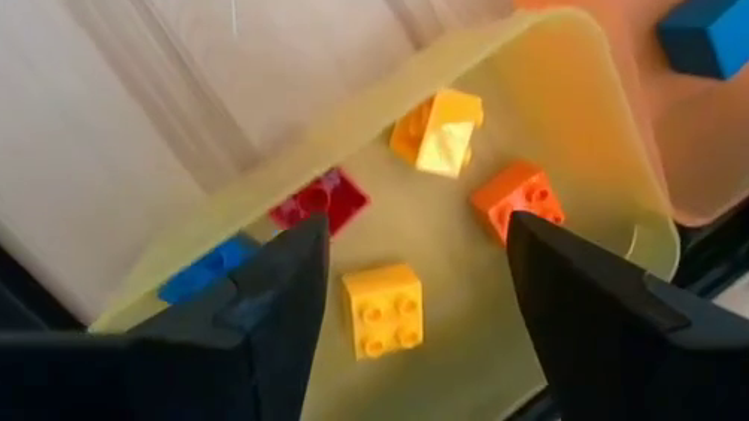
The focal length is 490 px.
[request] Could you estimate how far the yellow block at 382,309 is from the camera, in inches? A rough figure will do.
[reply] 8
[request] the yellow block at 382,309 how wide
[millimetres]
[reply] 32
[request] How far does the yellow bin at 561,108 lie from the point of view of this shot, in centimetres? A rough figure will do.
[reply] 19
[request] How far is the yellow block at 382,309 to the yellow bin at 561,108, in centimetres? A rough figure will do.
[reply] 11
